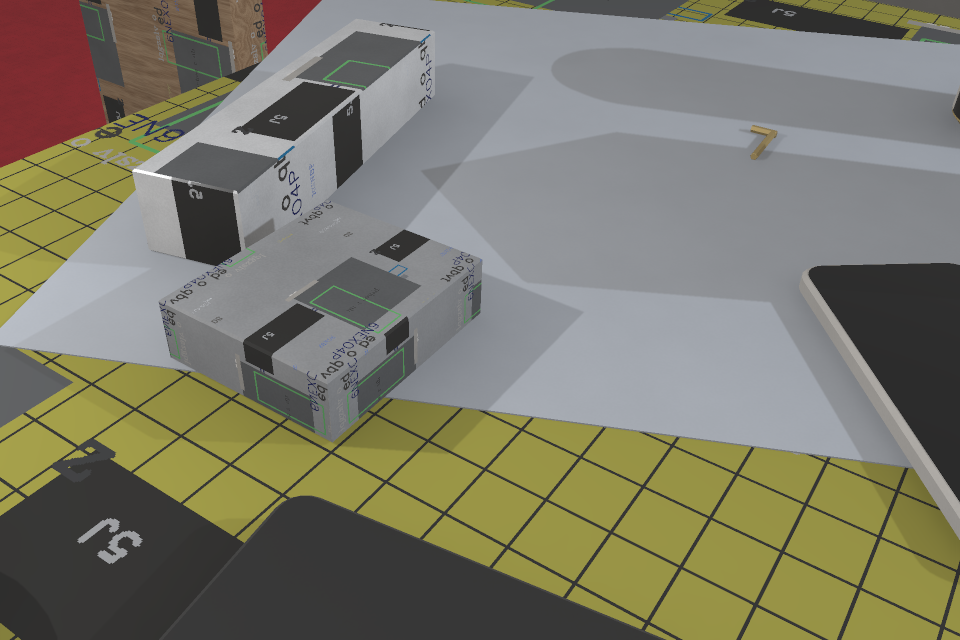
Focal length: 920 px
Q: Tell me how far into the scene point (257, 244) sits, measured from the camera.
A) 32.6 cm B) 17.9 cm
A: A) 32.6 cm
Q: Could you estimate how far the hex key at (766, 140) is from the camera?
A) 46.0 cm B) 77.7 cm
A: A) 46.0 cm
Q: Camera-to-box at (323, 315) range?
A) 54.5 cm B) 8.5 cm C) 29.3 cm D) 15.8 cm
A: C) 29.3 cm
